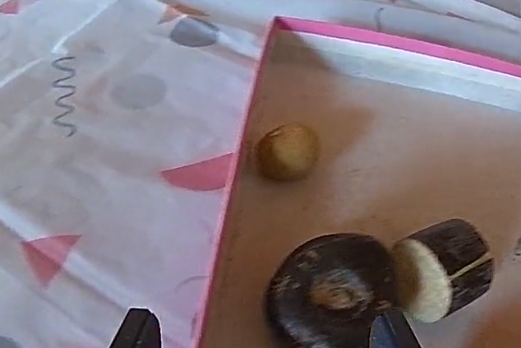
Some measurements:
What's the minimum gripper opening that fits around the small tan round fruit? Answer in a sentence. I'd put it at 1.1 in.
